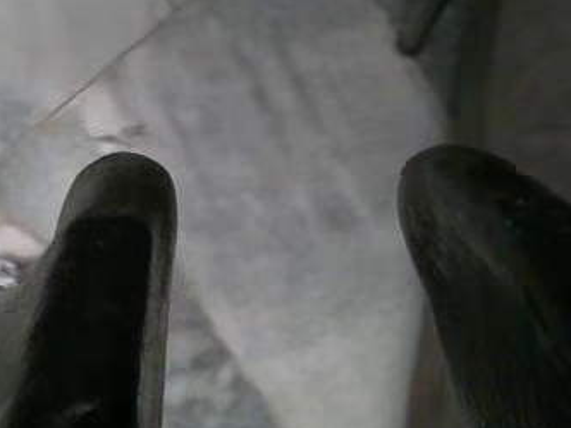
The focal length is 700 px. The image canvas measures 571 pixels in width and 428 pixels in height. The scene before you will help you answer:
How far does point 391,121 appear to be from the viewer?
2.201ft

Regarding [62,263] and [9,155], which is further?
[9,155]

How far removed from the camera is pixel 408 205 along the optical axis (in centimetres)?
10.6

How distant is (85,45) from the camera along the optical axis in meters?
0.61

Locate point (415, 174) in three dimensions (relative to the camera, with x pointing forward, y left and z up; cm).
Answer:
(10.5, -1.9, 0.6)

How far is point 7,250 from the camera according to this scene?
60.8 centimetres

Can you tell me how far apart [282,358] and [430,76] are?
0.980 feet

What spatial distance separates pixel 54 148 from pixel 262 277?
0.23 m

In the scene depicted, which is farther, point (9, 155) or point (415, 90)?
point (415, 90)

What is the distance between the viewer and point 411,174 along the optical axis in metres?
0.11

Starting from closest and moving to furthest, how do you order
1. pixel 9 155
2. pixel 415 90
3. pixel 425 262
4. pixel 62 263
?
pixel 62 263
pixel 425 262
pixel 9 155
pixel 415 90

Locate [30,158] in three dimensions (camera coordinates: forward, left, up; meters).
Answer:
(0.606, 0.231, 0.049)

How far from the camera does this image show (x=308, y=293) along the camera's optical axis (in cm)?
66.9

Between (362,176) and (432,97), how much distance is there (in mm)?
101

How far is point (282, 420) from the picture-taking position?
0.67m

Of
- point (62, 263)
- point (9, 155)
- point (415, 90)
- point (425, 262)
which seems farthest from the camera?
point (415, 90)

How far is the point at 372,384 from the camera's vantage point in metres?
0.69

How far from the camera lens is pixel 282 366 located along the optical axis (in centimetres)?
67.0

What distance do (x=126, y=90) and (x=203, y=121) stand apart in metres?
0.08

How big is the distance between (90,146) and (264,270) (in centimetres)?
19.7

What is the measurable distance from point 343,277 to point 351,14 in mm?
247

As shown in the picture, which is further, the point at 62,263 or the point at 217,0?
the point at 217,0

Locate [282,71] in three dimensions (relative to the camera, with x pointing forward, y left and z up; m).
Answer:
(0.649, 0.003, 0.134)
